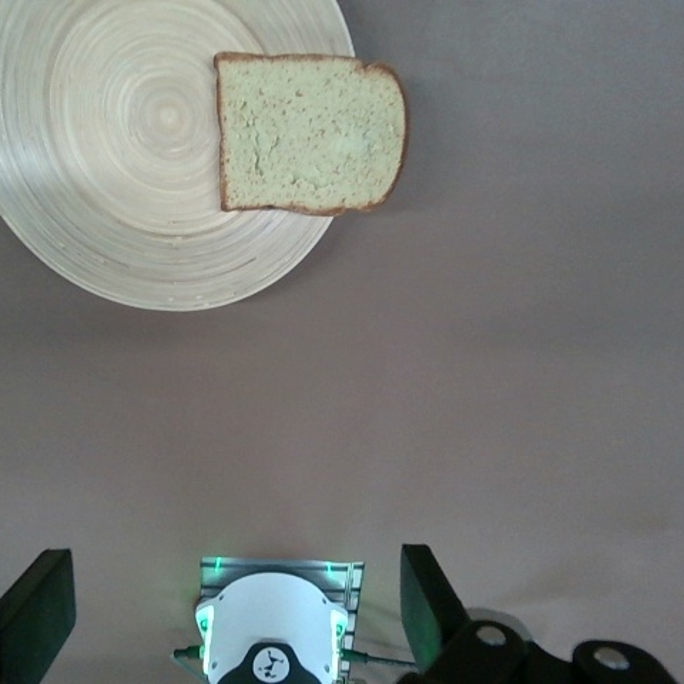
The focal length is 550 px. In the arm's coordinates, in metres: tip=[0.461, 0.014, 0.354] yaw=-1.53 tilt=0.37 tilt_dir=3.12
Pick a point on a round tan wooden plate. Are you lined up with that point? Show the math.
Round tan wooden plate: at (100, 143)
Spot straight below the gripper: (270, 246)
Gap right in the image ≈ -0.140 m
Gap up in the image ≈ 0.082 m
Image right, in the arm's axes = (cos(yaw), sin(yaw)) = (cos(-1.53), sin(-1.53)) = (0.041, -0.999)
Image up, in the arm's axes = (-sin(yaw), cos(yaw)) = (0.999, 0.041)
Move = gap right × image right + gap up × image up = -0.140 × (0.041, -0.999) + 0.082 × (0.999, 0.041) = (0.076, 0.143) m
Goal = tip + move = (0.461, 0.014) + (0.076, 0.143) = (0.537, 0.157) m
Distance to move = √(0.076² + 0.143²) = 0.162 m
Lined up (within 0.02 m)? 0.162 ≥ 0.02, so no
